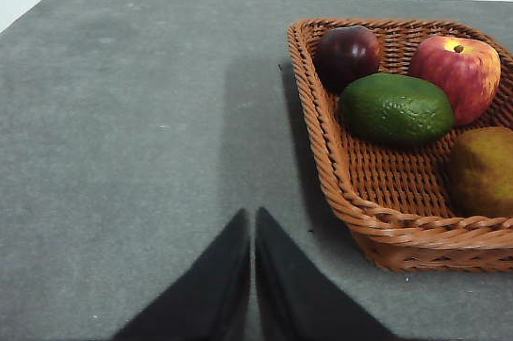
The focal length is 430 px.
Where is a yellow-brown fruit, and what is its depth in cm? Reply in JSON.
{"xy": [496, 172], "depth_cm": 25.2}
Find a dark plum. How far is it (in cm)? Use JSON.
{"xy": [347, 55], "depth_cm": 37.8}
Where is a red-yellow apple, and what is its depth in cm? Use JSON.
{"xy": [454, 75], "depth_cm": 33.4}
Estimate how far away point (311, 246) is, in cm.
26.5
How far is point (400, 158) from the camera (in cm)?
32.6
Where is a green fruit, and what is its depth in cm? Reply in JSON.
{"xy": [396, 108], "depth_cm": 31.0}
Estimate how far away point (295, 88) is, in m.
0.44
